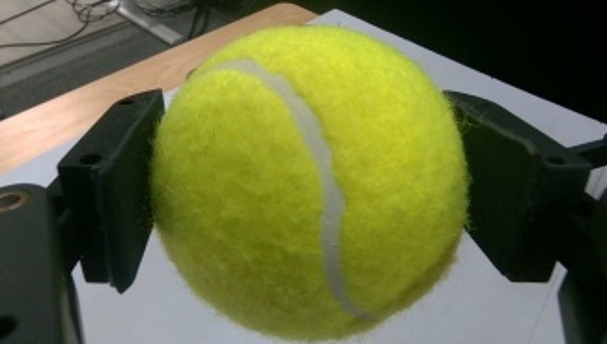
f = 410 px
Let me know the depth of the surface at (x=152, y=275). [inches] That's 11.3 inches.
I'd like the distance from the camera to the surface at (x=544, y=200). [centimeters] The surface at (x=544, y=200) sits about 8.0 centimeters away.
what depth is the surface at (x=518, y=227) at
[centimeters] Its depth is about 8.5 centimeters.
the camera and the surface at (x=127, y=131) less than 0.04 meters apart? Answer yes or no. No
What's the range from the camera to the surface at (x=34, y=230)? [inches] Estimated at 2.5 inches.
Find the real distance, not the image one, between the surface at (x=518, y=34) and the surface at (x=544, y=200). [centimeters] The distance is about 116.9 centimeters.
